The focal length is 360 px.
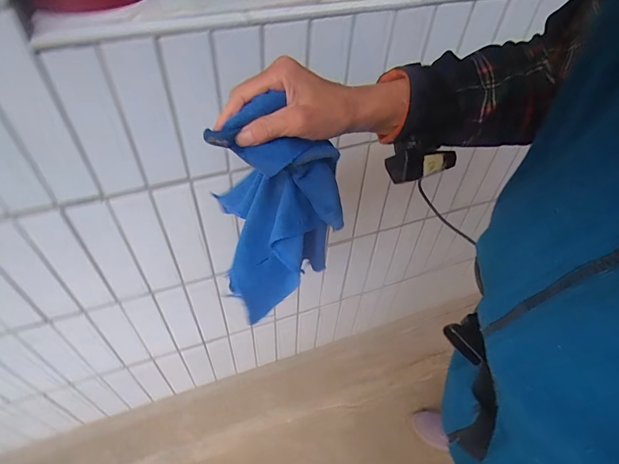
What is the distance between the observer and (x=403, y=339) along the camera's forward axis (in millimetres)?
1302

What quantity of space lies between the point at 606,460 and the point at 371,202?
23.45 inches

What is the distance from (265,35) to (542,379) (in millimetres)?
435

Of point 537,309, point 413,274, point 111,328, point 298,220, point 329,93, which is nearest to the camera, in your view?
point 537,309

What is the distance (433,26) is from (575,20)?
0.26m

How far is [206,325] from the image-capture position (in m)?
0.83

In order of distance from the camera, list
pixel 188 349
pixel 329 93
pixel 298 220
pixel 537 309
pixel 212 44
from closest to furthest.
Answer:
pixel 537 309 → pixel 329 93 → pixel 298 220 → pixel 212 44 → pixel 188 349

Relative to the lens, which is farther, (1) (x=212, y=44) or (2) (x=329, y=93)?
(1) (x=212, y=44)

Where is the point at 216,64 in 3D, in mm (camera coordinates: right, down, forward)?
(-126, -224, 479)

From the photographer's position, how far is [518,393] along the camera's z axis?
236mm

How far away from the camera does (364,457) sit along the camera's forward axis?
1.09 meters

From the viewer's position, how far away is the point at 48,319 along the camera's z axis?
0.63m

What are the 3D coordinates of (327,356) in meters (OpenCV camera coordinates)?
(0.058, 0.418, 1.230)

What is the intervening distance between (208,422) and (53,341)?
58.1 cm

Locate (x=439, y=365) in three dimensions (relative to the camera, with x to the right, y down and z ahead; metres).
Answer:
(0.439, 0.454, 1.273)

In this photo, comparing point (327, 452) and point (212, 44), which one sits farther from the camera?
point (327, 452)

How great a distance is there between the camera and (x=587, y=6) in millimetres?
306

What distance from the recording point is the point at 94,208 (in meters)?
0.52

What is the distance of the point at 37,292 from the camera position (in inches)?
22.88

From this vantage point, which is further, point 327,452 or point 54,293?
point 327,452

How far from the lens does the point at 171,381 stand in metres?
0.94

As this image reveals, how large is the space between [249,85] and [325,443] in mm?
1099

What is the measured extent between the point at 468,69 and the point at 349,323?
860 mm
